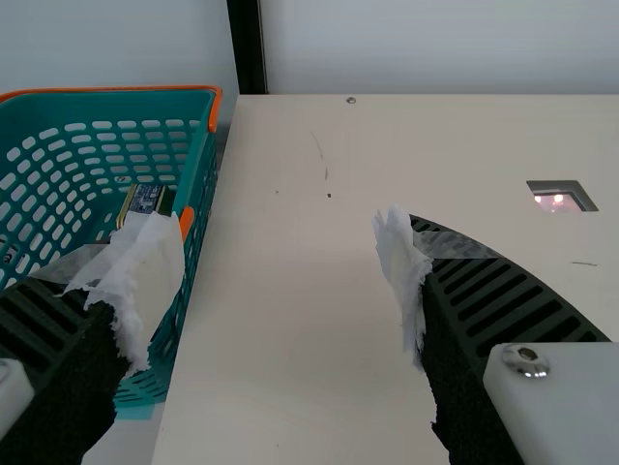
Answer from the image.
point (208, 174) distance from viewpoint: 40.6 cm.
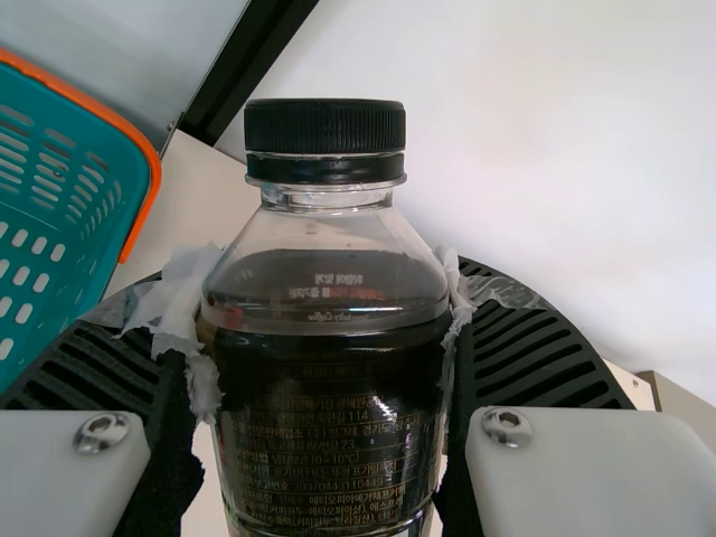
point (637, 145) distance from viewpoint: 46.5 cm.
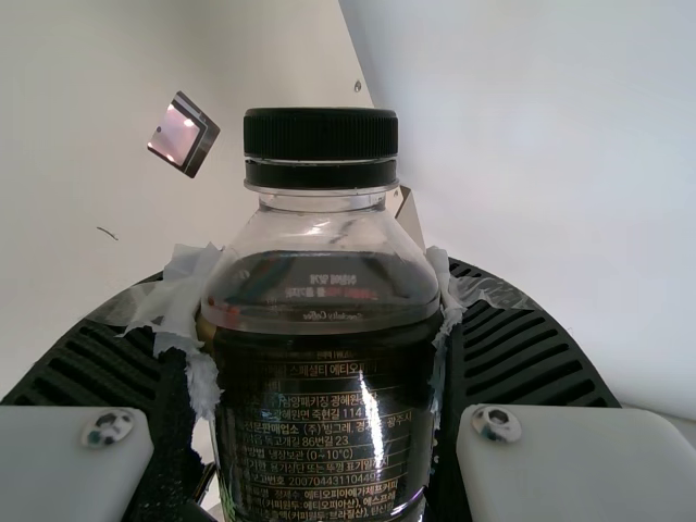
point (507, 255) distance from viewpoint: 92.6 cm.
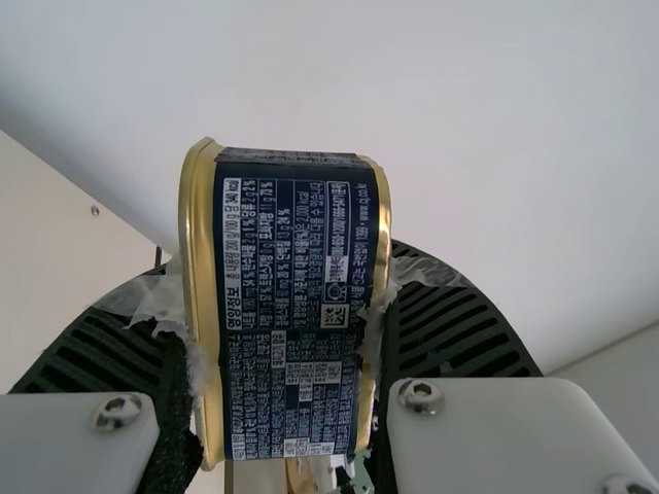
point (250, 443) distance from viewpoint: 10.6 cm.
